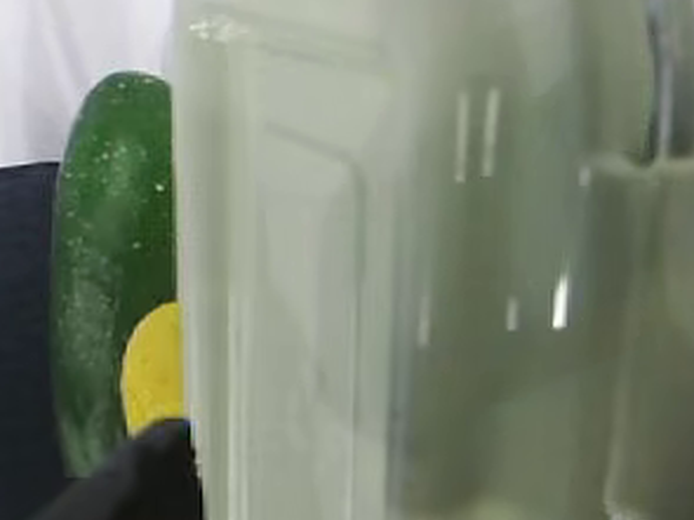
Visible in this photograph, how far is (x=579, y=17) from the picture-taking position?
8.9cm

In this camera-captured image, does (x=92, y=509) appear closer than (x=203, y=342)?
Yes

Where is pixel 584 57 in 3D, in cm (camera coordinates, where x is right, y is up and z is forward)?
(1.9, 1.6, 8.9)

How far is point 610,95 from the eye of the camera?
8.9cm

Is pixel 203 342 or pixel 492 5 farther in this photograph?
pixel 203 342

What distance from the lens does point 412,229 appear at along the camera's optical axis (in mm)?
103

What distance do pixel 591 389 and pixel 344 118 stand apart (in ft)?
0.135

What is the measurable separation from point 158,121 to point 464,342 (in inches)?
9.17

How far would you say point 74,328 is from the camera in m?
0.340

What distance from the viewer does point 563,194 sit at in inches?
3.60

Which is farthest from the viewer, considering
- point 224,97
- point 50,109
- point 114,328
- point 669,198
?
point 50,109

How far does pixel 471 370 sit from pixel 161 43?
0.930 feet

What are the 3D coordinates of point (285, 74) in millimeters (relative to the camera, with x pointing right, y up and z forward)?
(-7, 21, 132)

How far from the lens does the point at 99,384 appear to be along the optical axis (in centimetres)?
34.0

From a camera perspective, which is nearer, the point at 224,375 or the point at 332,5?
the point at 332,5

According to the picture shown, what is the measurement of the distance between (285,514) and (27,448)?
0.289m

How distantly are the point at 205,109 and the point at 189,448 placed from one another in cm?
5.5

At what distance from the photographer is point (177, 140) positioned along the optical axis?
6.48 inches

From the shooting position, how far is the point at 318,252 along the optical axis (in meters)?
0.130

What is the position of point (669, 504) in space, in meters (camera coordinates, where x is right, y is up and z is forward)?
(0.028, -0.022, 0.100)

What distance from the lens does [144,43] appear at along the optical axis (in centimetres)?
38.0

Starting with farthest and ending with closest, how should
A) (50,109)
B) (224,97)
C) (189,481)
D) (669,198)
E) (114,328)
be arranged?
(50,109)
(114,328)
(224,97)
(189,481)
(669,198)

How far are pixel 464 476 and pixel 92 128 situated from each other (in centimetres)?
24.2
